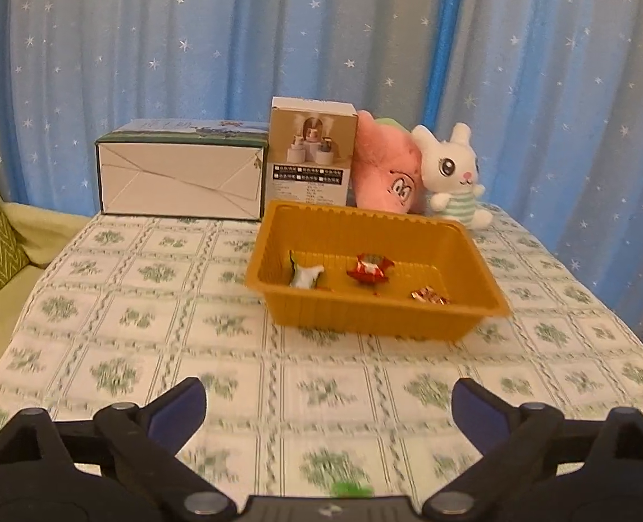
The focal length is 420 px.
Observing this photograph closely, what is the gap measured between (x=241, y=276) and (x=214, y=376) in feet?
0.563

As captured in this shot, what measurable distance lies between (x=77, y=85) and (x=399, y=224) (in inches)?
39.10

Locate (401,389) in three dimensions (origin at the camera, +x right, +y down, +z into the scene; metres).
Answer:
(0.077, 0.124, 0.388)

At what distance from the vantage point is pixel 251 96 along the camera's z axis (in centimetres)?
94.5

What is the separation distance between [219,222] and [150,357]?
12.19 inches

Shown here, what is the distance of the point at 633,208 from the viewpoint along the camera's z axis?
2.752 ft

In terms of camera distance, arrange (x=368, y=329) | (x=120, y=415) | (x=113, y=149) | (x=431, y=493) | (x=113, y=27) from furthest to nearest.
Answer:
(x=113, y=27) → (x=113, y=149) → (x=368, y=329) → (x=431, y=493) → (x=120, y=415)

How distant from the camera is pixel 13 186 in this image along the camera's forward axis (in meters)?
1.129

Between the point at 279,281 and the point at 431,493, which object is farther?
the point at 279,281

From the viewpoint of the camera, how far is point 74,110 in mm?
998

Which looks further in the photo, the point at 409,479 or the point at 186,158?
the point at 186,158

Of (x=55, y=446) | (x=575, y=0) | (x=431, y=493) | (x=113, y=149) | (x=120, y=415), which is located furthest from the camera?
(x=575, y=0)

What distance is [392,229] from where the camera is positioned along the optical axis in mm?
575

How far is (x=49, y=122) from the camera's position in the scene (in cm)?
102.1

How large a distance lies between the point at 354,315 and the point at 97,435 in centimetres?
35.7

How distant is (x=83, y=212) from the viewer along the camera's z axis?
1.154m

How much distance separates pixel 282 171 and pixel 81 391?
0.448 metres

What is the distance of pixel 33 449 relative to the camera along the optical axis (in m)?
0.073

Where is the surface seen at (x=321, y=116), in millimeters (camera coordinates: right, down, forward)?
(-1, -222, 619)

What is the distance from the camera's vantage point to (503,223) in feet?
2.620

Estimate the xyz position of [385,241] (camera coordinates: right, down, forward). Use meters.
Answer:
(0.089, -0.027, 0.581)

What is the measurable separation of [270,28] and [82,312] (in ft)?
2.443

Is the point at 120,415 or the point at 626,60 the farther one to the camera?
the point at 626,60
